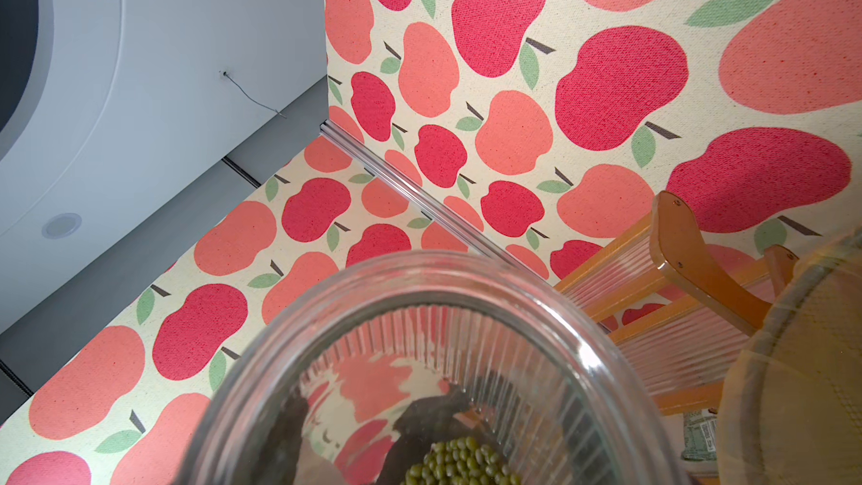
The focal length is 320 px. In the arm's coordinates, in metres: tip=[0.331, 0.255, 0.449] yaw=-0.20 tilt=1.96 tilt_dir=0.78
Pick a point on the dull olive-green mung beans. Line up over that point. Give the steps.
Dull olive-green mung beans: pixel (459, 476)
Going straight down, the gripper lands at: (478, 436)
Error right in the image ≈ -0.010 m
Error up in the image ≈ -0.002 m
Image right, in the arm's axes = (cos(yaw), sin(yaw)) = (cos(-0.20), sin(-0.20)) = (0.980, -0.199)
Image up, in the arm's axes = (-sin(yaw), cos(yaw)) = (0.199, 0.980)
Move = error right × image right + error up × image up = -0.010 × (0.980, -0.199) + (-0.002) × (0.199, 0.980) = (-0.010, 0.000) m
New position = tip + move = (0.331, 0.255) + (-0.010, 0.000) = (0.321, 0.255) m
Distance to move = √((-0.010)² + 0.000²) = 0.010 m
Already lined up (within 0.02 m)? 0.010 < 0.02, so yes
